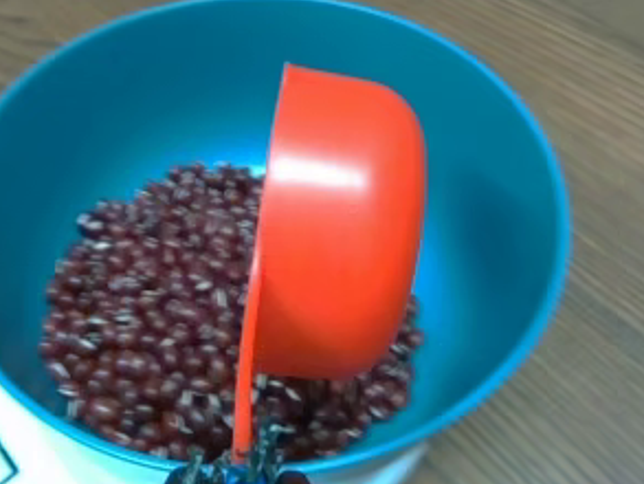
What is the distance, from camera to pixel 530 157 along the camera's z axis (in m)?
0.207

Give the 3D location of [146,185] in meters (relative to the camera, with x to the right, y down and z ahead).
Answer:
(-0.066, -0.021, 0.263)

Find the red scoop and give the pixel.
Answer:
[330,229]

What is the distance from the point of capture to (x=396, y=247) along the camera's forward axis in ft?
0.464

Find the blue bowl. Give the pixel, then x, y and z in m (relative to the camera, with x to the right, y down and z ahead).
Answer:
(3, 183), at (-0.096, -0.018, 0.208)

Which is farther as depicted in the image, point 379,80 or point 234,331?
point 379,80

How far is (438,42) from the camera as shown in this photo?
232 millimetres

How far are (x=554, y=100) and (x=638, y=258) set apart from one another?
0.103 m

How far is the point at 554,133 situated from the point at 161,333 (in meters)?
0.241

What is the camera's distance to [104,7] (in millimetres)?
411

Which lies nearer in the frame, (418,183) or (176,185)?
(418,183)

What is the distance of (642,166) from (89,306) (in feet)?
0.887

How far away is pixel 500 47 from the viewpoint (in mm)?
407

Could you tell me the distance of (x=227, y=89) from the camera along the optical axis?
10.22 inches

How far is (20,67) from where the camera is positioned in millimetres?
374

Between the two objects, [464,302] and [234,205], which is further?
[234,205]

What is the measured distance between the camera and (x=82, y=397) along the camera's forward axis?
0.635 ft

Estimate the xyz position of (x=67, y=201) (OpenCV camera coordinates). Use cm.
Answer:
(-8.7, -1.4, 23.6)

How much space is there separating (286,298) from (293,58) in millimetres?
141
